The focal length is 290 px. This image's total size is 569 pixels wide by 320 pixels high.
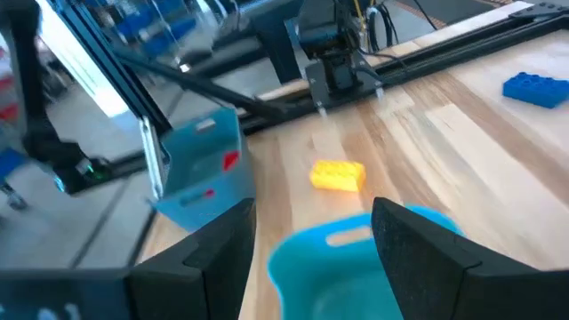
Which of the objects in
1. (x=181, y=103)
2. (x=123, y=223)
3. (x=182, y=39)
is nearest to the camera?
(x=123, y=223)

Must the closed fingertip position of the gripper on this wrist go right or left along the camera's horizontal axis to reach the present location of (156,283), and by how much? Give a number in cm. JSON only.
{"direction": "left", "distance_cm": 3.0}

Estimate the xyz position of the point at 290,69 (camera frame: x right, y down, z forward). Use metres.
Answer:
(0.005, -0.305, 0.934)

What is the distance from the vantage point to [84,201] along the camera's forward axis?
254.0cm

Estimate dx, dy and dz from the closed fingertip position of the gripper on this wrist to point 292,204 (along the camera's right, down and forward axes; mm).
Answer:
(-6, 36, 276)

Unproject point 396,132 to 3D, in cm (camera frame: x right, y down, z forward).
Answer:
(15.8, -4.5, 42.1)

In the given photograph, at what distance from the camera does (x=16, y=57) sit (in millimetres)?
537

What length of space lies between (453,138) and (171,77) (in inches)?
17.81

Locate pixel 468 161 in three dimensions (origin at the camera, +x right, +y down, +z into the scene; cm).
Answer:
(21.2, -0.2, 33.6)

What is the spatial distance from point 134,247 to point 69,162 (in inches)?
12.30

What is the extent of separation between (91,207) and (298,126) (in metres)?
2.557

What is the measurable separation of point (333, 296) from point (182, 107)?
11.815 ft

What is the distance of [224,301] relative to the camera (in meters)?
0.071

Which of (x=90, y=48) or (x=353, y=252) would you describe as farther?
(x=90, y=48)

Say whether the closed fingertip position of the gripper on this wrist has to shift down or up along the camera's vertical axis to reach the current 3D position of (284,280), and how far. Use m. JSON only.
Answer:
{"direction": "down", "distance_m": 0.079}

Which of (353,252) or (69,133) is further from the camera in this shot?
(69,133)

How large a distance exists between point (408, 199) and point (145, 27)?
20.722 ft

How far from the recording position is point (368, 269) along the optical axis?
25.9cm

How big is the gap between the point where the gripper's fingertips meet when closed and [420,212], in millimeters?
141

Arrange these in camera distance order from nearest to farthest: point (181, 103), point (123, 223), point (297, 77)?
1. point (297, 77)
2. point (123, 223)
3. point (181, 103)

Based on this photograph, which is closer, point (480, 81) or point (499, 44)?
point (480, 81)

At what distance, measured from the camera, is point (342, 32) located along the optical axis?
1.466ft

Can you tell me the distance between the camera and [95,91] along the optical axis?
12.298 ft

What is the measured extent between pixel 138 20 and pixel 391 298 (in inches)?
251.57

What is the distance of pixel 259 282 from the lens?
31.2cm

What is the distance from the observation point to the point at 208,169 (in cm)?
51.4

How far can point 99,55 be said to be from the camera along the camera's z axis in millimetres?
462
